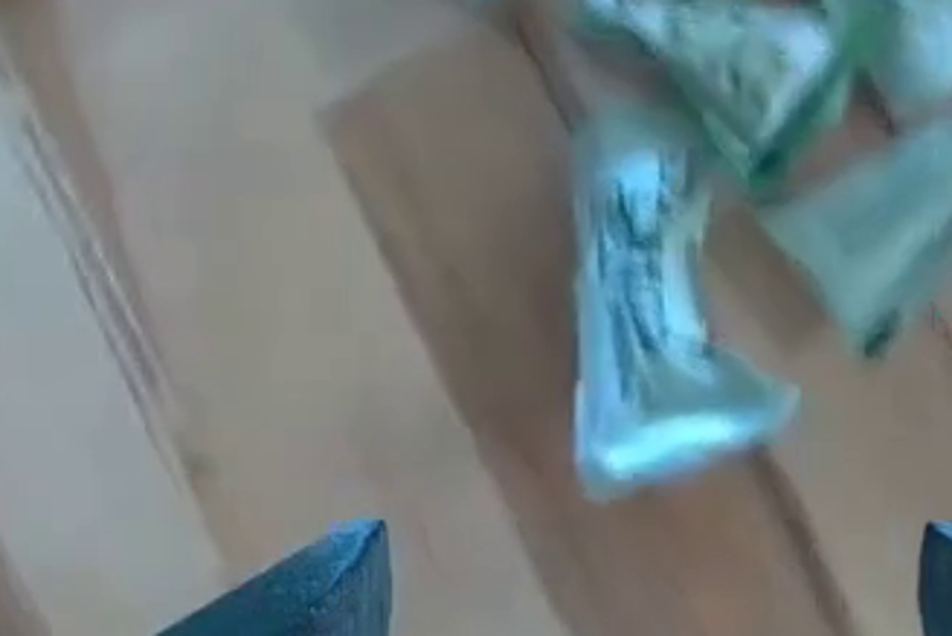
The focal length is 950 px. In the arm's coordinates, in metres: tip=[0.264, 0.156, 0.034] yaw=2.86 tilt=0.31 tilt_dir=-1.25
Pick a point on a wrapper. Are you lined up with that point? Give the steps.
Wrapper: pixel (674, 405)
Spot straight below the gripper: (695, 481)
Gap right in the picture: about -0.002 m
Gap up in the picture: about 0.014 m
Picture right, in the arm's axes = (cos(yaw), sin(yaw)) = (cos(2.86), sin(2.86)) = (-0.961, 0.278)
Picture up, in the arm's axes = (-sin(yaw), cos(yaw)) = (-0.278, -0.961)
Move = gap right * picture right + gap up * picture up = -0.002 * (-0.961, 0.278) + 0.014 * (-0.278, -0.961) = (-0.002, -0.014) m
Target = tip + move = (0.264, 0.156) + (-0.002, -0.014) = (0.262, 0.142) m
Length of the move = sqrt((-0.002)^2 + (-0.014)^2) = 0.014 m
Lined up (within 0.02 m)? 0.014 < 0.02, so yes
